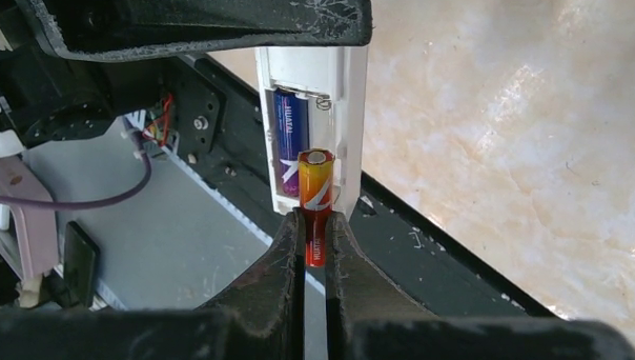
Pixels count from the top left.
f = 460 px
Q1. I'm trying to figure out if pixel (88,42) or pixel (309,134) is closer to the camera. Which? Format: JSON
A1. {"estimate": "pixel (88,42)"}

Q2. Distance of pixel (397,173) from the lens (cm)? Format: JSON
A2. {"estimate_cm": 33.8}

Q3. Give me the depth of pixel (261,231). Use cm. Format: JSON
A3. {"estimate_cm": 45.1}

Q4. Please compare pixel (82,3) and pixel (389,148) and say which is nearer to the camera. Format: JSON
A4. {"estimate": "pixel (82,3)"}

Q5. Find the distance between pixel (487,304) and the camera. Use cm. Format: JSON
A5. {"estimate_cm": 33.1}

